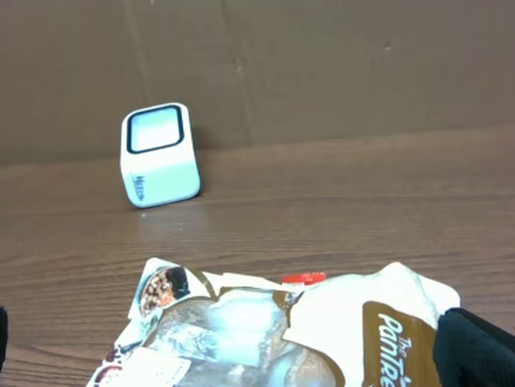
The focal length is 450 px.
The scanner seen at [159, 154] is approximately 9.0 cm in width.
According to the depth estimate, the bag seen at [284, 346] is 25.7 cm from the camera.
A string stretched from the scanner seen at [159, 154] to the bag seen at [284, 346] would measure 31.4 cm.
